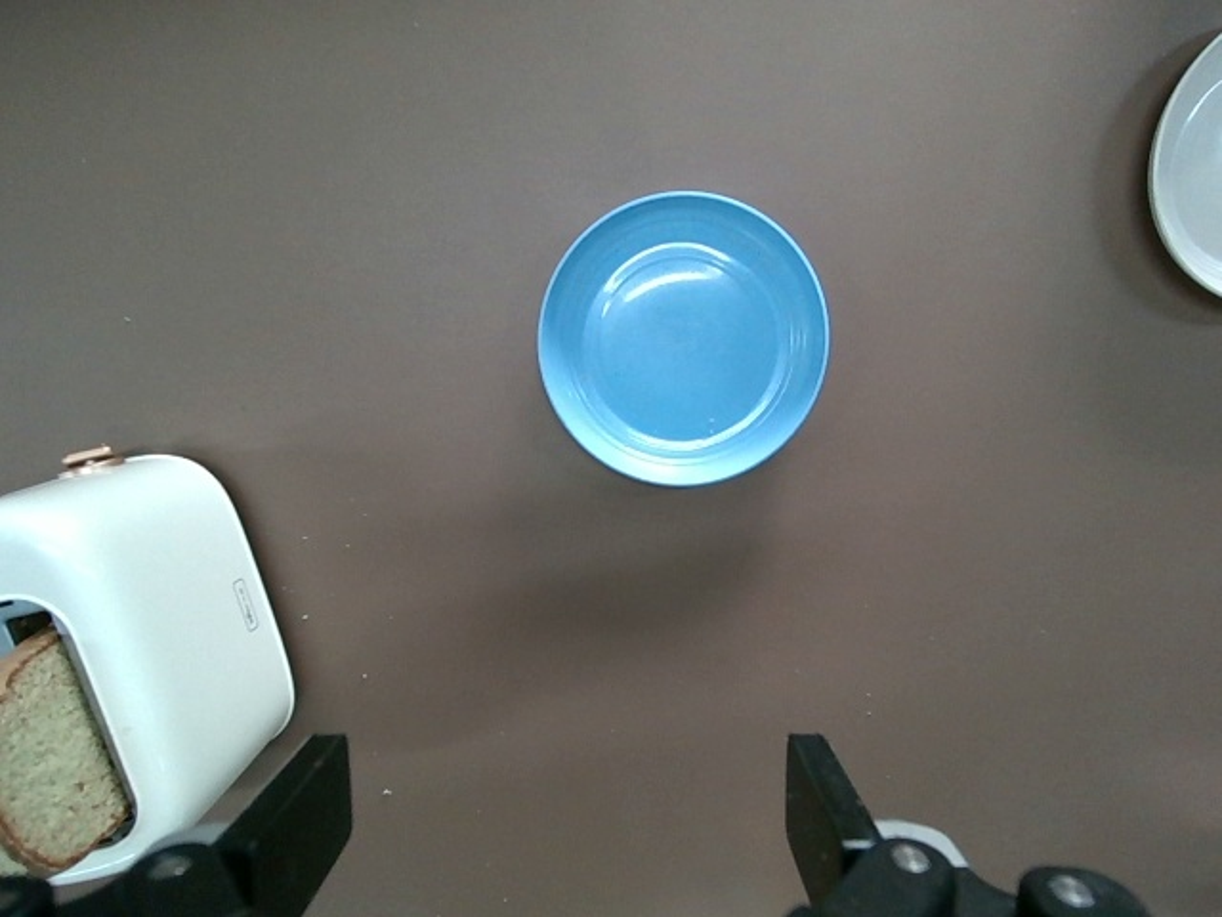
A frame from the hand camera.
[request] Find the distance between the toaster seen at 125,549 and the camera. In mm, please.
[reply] 420 mm from the camera.
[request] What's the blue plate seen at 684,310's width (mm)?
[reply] 197 mm
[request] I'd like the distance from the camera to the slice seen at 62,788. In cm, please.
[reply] It's about 37.7 cm away.
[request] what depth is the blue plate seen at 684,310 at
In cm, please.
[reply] Roughly 51.9 cm.
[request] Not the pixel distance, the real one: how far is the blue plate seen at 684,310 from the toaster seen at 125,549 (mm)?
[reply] 378 mm
